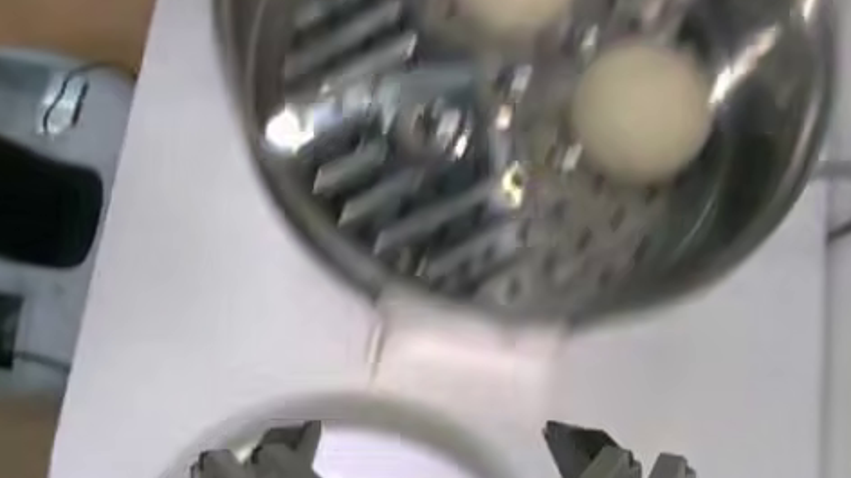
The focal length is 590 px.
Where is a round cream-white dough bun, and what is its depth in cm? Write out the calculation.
Pixel: (642, 114)
Opposite edges: (641, 40), (641, 184)
Size in the image = 184 - 40 = 144 px
Real size ~ 7.6 cm
Distance = focal length * real size / size in the image = 590 * 7.6 / 144 = 31.1 cm
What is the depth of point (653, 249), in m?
0.334
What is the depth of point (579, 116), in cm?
33.3
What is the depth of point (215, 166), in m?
0.467
